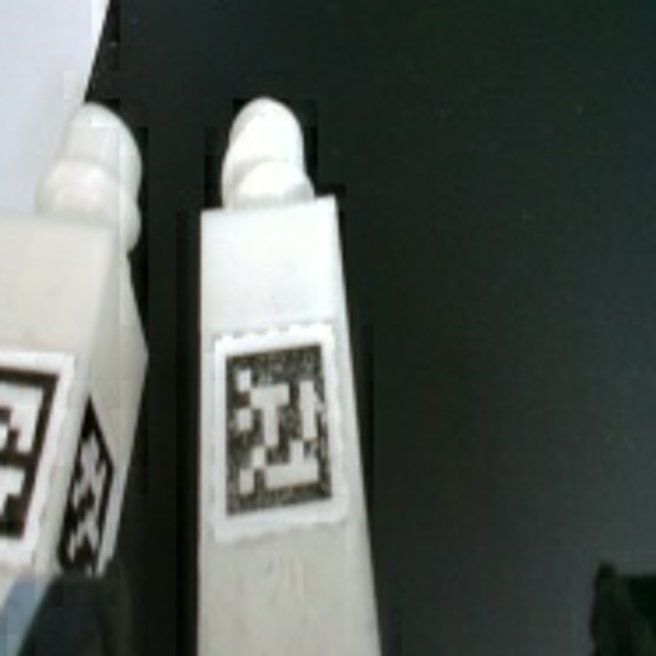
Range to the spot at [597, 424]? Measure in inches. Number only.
6
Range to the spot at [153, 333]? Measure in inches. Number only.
6
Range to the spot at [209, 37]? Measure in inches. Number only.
7
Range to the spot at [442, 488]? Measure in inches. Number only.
5
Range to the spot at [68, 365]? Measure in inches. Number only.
4
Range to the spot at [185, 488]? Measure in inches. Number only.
5
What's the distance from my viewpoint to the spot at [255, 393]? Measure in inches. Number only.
4
